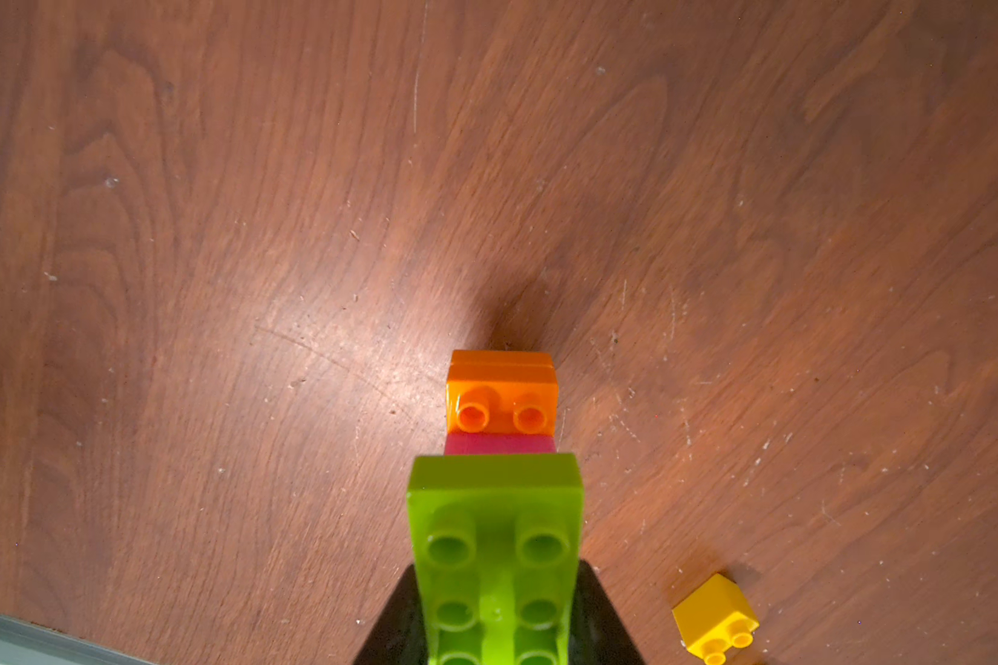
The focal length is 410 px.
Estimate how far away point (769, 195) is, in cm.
13.4
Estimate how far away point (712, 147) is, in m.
0.13
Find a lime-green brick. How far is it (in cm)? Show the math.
Location: (495, 510)
Edge pixels: (419, 589), (573, 586)
Size in the image = √((573 - 419)² + (589 - 586)²) = 154 px
Actual size ≈ 3.0 cm
Depth = focal length × actual size / size in the image = 410 × 3.0 / 154 = 8.0 cm
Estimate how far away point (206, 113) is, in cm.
12.5
